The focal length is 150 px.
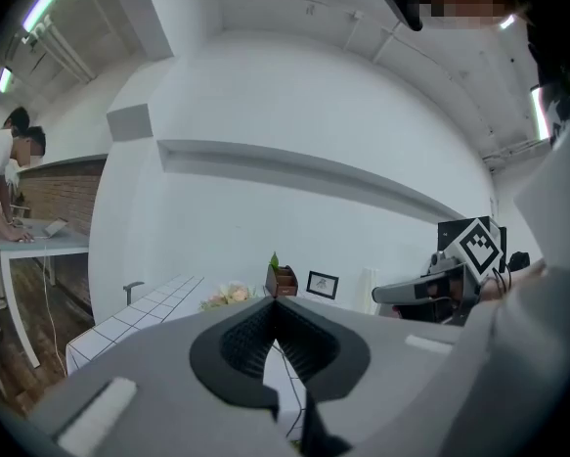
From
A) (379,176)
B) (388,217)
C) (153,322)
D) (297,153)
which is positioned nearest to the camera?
(153,322)

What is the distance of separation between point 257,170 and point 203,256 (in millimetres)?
597

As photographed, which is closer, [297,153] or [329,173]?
[297,153]

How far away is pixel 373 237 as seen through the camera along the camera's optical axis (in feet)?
3.11

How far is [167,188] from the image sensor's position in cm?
74.3

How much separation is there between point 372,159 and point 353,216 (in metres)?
0.38

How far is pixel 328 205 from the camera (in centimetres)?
89.9

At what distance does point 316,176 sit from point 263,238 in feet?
1.65

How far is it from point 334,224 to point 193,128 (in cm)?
101.1

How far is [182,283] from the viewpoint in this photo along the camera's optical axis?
0.51 m

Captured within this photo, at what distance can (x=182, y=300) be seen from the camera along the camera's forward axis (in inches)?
15.24

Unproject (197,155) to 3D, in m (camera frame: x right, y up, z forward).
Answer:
(-0.545, 0.462, 0.776)

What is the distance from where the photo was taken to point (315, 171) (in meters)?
0.89

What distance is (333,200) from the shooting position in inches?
35.68

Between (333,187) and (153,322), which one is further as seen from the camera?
(333,187)

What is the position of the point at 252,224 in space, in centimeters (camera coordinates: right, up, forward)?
(-18.3, 2.2, 82.1)

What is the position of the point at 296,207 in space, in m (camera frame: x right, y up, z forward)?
(0.070, 0.122, 0.865)

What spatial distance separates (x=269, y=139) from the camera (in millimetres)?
703

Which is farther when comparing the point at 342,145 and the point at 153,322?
the point at 342,145

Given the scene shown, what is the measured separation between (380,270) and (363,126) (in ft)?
3.29

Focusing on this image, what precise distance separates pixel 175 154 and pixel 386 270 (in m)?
1.67

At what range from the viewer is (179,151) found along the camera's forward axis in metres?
0.74

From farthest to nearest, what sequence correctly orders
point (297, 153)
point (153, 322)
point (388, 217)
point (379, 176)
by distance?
point (388, 217)
point (379, 176)
point (297, 153)
point (153, 322)
